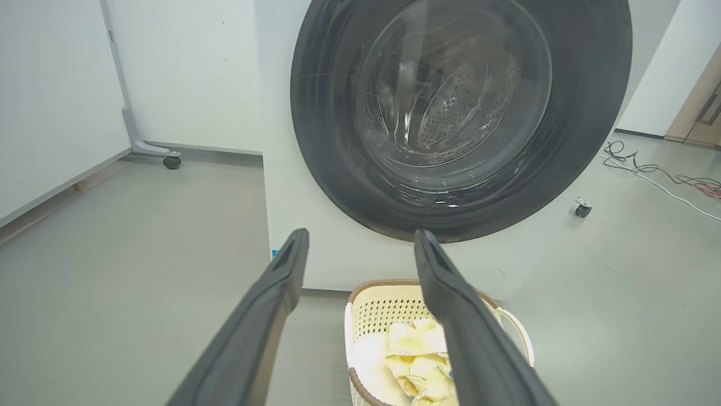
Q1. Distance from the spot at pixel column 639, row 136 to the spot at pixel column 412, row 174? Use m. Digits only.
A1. 3.579

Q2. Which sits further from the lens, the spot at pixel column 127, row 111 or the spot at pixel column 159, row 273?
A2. spot at pixel column 127, row 111

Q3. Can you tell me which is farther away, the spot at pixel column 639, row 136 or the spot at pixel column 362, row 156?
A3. spot at pixel column 639, row 136

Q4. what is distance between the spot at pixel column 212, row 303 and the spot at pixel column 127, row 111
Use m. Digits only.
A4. 0.897

